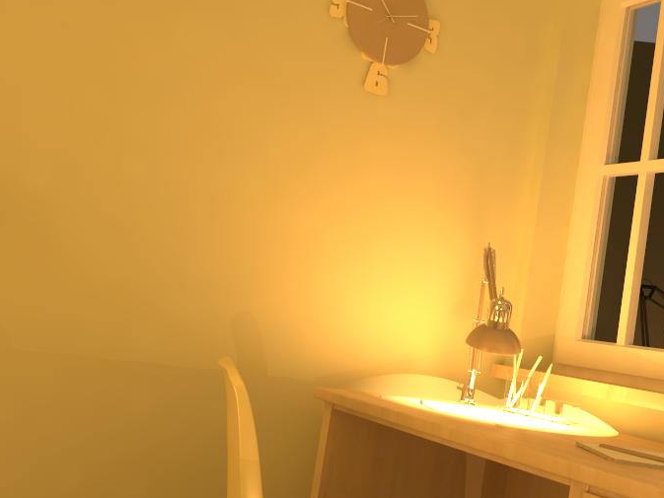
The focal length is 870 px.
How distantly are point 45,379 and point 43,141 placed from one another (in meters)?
0.55

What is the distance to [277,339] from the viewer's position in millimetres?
2335

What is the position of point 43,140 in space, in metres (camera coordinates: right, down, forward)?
(-0.66, -0.25, 2.06)

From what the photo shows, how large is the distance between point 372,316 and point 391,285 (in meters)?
0.11

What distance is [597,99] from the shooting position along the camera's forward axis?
273 centimetres

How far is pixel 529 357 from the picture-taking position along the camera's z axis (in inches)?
106

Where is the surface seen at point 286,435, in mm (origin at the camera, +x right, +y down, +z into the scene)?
(-120, 498, 2347)

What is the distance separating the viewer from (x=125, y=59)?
2.15 metres

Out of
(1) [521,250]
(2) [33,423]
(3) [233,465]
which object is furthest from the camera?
(1) [521,250]

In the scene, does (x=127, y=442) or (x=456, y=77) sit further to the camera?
(x=456, y=77)

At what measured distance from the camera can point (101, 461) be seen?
6.95 feet

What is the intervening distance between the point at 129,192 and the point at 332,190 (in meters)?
0.55

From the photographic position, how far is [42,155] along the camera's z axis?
206 cm

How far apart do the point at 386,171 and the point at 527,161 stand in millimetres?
529

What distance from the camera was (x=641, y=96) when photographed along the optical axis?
2598 millimetres

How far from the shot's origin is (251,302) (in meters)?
2.30

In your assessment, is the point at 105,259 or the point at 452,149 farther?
the point at 452,149

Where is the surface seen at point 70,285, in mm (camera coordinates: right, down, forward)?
(-607, 85, 2086)

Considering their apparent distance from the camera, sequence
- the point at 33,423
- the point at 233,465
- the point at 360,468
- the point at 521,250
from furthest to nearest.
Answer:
the point at 521,250 → the point at 360,468 → the point at 33,423 → the point at 233,465

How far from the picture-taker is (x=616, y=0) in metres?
2.73

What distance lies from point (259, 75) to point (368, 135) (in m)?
0.36

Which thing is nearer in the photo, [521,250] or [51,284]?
[51,284]

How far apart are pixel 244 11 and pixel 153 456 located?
115 cm
